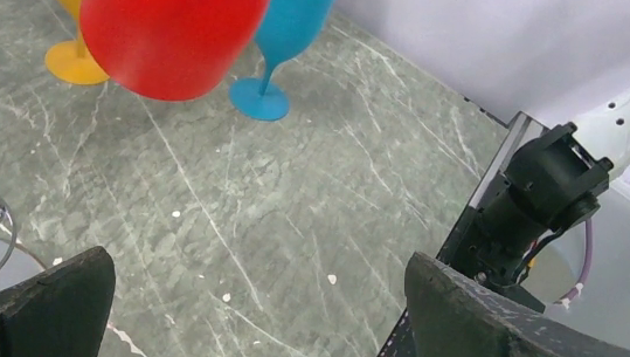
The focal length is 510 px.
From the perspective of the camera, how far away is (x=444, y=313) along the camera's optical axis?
0.373 ft

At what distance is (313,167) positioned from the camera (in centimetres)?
57.0

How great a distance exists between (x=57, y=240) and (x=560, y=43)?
0.699 metres

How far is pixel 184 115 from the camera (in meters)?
0.551

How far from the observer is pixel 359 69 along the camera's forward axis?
28.95 inches

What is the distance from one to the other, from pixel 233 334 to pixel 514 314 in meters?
0.345

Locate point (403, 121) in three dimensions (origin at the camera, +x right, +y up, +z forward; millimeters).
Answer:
(117, 76, 691)

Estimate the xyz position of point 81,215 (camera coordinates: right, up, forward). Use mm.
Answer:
(-206, -33, 427)

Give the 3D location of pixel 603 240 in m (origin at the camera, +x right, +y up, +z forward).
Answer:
(0.371, -0.081, 0.674)

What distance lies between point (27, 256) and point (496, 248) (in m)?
0.460

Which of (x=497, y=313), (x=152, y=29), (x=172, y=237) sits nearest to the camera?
(x=497, y=313)

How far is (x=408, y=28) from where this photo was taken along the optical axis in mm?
836

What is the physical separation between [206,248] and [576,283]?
1.394 ft

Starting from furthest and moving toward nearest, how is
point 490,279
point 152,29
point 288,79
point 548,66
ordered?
point 548,66, point 288,79, point 490,279, point 152,29

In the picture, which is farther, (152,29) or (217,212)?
(217,212)

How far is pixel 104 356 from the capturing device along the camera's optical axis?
14.16 inches

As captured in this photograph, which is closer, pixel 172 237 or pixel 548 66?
pixel 172 237

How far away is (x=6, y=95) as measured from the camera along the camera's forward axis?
0.480 metres

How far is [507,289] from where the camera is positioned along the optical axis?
0.544 meters

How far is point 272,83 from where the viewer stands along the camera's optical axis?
0.642 metres

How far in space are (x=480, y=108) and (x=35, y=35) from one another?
64.1 cm

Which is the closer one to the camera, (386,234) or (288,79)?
(386,234)

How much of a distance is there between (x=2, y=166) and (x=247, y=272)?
0.780 ft
